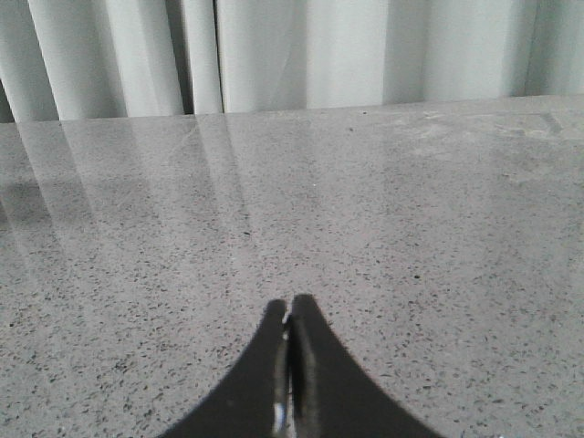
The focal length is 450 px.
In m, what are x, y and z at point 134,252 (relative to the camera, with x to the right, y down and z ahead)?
(-0.109, 0.031, 0.319)

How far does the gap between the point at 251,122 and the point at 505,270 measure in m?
0.408

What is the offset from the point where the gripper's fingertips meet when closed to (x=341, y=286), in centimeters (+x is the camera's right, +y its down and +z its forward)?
(2.8, 1.4, 14.8)

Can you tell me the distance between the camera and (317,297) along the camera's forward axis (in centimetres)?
25.8

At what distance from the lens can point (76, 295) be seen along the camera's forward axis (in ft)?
0.910

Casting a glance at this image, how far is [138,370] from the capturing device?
0.218 metres

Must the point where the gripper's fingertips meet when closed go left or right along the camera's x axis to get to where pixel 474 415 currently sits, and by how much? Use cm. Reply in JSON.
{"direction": "right", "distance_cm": 7.2}

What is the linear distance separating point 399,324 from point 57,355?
0.176 m

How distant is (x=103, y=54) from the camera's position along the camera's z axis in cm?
66.1

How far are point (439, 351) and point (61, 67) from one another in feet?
2.128

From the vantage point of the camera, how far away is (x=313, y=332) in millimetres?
93

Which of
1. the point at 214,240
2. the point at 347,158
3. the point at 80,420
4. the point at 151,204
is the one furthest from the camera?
the point at 347,158

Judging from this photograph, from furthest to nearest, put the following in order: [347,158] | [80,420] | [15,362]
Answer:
[347,158] → [15,362] → [80,420]

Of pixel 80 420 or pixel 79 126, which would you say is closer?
pixel 80 420

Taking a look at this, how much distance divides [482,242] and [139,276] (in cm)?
22.5

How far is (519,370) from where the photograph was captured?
0.662 feet

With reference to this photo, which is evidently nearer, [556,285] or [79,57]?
[556,285]

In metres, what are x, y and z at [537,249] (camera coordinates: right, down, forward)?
(0.157, 0.026, 0.285)

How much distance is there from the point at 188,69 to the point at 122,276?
43.8 cm

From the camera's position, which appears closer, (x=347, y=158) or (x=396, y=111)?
(x=347, y=158)

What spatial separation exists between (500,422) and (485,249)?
13.2 cm

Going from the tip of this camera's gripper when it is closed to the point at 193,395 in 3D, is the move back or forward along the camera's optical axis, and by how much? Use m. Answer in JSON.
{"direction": "forward", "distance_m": 0.085}

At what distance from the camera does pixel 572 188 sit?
0.358m

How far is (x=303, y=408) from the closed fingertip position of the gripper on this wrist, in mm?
34

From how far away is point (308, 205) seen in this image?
36.6 cm

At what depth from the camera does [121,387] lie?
20.9 centimetres

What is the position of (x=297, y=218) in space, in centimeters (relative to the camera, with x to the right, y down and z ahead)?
(0.6, 0.8, 34.8)
